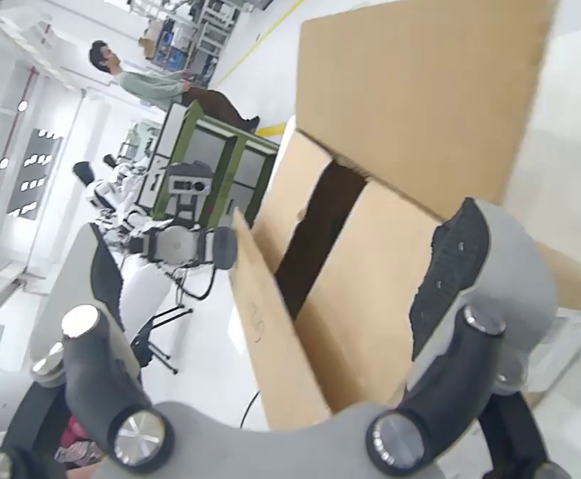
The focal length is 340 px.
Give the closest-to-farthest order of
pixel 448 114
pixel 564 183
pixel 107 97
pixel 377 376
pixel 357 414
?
pixel 357 414 < pixel 448 114 < pixel 377 376 < pixel 564 183 < pixel 107 97

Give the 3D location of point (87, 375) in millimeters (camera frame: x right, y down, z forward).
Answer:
(-42, 28, 70)

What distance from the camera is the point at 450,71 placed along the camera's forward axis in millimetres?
164

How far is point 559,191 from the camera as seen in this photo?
29.0 centimetres

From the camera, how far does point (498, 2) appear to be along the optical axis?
0.133m

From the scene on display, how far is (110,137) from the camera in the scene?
251.38 inches

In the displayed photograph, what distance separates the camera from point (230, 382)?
233.0 cm

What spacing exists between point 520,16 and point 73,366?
18.9 cm

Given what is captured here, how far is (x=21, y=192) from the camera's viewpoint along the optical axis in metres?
6.193

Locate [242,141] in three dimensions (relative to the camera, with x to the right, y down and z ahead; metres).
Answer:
(-0.305, -0.569, 1.979)

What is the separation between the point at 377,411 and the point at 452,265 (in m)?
0.044

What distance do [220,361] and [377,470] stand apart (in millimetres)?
2721

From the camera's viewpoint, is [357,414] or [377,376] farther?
[377,376]

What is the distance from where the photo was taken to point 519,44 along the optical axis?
13.0 cm

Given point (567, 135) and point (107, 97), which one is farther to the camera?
point (107, 97)

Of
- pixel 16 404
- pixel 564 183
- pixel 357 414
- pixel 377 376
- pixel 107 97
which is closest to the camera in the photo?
pixel 357 414

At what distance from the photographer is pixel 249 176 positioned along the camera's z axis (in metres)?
2.227

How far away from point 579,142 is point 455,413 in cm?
32.7

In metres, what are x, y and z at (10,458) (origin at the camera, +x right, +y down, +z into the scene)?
(-0.056, 0.044, 0.067)

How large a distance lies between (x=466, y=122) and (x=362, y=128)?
0.349 feet

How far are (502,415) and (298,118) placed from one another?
376 millimetres

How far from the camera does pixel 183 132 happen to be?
1849 millimetres
